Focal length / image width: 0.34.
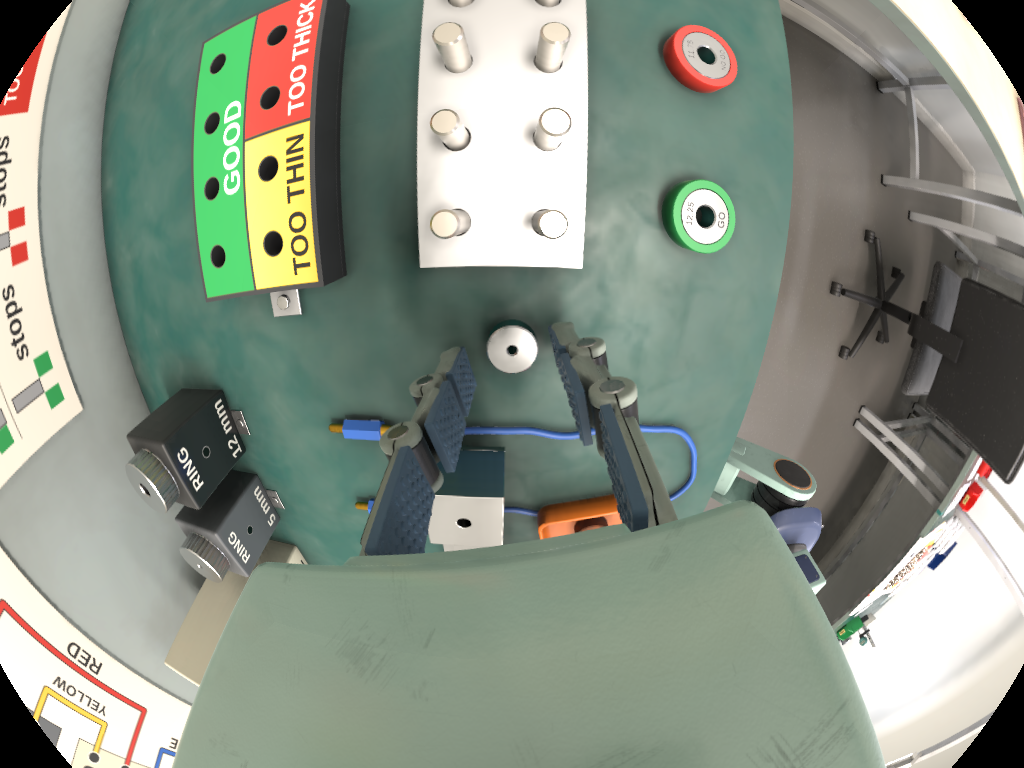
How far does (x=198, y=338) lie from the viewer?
0.658 feet

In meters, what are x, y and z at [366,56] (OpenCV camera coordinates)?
(-0.082, -0.184, 0.124)

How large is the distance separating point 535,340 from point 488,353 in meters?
0.027

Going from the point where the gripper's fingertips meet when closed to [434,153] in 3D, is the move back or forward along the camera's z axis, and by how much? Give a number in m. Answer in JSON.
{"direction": "back", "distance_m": 0.033}

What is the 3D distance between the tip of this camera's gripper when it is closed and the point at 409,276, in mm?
82

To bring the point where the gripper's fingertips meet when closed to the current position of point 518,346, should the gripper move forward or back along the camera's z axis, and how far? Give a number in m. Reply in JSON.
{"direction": "forward", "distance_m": 0.024}

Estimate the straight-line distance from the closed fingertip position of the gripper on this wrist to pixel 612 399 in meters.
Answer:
0.074

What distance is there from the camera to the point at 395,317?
199mm

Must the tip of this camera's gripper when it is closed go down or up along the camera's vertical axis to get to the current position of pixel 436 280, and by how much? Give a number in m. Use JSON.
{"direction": "up", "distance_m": 0.053}

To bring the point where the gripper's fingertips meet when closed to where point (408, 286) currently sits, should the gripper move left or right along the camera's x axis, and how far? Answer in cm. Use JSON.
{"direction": "left", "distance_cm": 5.9}

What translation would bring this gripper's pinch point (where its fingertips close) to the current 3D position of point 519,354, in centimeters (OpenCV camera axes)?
(0.5, -1.1, 2.7)

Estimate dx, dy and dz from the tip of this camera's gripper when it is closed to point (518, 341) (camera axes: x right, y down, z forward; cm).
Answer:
(0.4, -1.8, 2.3)

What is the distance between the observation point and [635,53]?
125 mm

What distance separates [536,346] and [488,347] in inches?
1.05

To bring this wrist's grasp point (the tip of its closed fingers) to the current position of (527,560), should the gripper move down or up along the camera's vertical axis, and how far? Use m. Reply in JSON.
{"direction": "down", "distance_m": 0.030}

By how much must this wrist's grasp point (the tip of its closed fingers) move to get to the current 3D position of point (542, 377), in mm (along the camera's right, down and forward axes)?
(20, 1, 48)

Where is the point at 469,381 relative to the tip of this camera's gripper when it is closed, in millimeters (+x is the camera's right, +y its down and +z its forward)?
(-21, 4, 10)

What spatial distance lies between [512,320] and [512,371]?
0.029m

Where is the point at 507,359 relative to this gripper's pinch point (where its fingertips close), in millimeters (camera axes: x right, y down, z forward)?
(-2, -8, 28)

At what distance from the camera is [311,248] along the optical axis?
15.0cm
